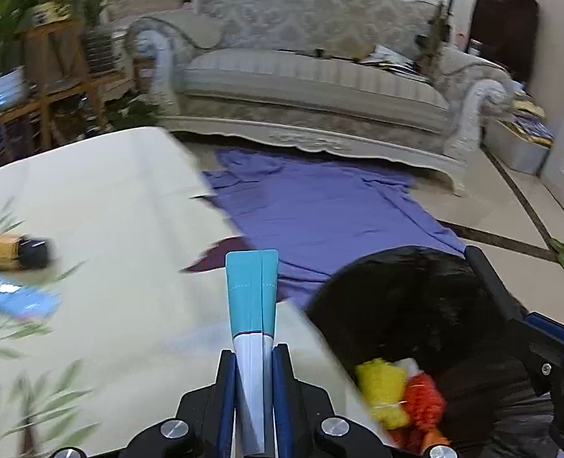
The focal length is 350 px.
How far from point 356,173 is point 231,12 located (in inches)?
49.77

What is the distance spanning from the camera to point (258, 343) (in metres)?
0.12

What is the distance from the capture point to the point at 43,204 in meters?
0.26

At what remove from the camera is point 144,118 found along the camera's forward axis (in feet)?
4.76

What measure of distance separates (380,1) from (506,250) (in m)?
1.56

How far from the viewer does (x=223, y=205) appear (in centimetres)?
133.8

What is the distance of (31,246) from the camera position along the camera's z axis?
18.8 centimetres

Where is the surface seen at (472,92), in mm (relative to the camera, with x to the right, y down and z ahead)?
(890, -658, 1383)

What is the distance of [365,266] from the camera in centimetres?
33.2

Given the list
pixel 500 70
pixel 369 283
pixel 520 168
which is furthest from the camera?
pixel 520 168

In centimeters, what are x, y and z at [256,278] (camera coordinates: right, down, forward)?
(-1.0, 2.0, 14.4)

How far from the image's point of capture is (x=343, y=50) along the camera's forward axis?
1.87m

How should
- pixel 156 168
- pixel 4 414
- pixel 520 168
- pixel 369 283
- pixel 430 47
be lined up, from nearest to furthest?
pixel 4 414
pixel 156 168
pixel 369 283
pixel 430 47
pixel 520 168

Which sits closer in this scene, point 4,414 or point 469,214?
point 4,414

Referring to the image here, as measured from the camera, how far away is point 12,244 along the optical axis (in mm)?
183

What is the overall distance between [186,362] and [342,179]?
1.49 m

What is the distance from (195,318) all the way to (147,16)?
1.72 meters

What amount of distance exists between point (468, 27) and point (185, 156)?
444.9 cm

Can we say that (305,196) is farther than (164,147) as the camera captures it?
Yes

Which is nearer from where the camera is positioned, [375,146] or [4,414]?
[4,414]

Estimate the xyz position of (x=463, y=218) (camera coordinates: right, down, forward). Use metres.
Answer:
(0.856, -0.073, 1.507)

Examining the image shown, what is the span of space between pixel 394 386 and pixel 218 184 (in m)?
1.25

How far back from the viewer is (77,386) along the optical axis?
5.41 inches
